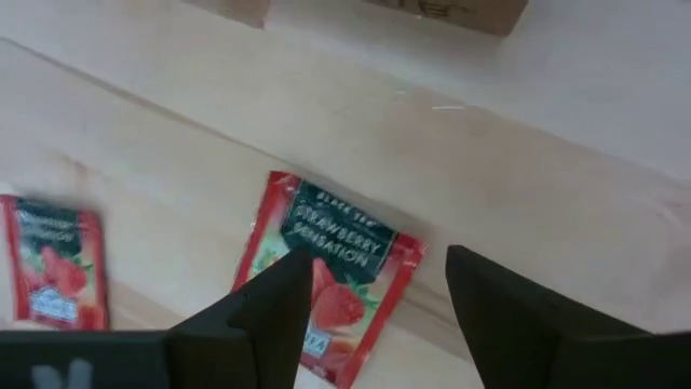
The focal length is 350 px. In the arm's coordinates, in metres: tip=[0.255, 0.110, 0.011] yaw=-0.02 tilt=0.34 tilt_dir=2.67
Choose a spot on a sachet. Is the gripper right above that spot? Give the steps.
Sachet: pixel (336, 259)
Spot straight below the gripper: (393, 236)
Gap right in the picture ≈ -0.023 m
Gap up in the picture ≈ -0.011 m
Picture right, in the arm's axes = (cos(yaw), sin(yaw)) = (cos(-0.02), sin(-0.02)) = (1.000, -0.020)
Picture up, in the arm's axes = (-sin(yaw), cos(yaw)) = (0.020, 1.000)
Move = gap right × picture right + gap up × picture up = -0.023 × (1.000, -0.020) + (-0.011) × (0.020, 1.000) = (-0.023, -0.011) m
Goal = tip + move = (0.255, 0.110) + (-0.023, -0.011) = (0.232, 0.099) m
Length of the move = √((-0.023)² + (-0.011)²) = 0.025 m
Lined up (within 0.02 m)? 0.025 ≥ 0.02, so no
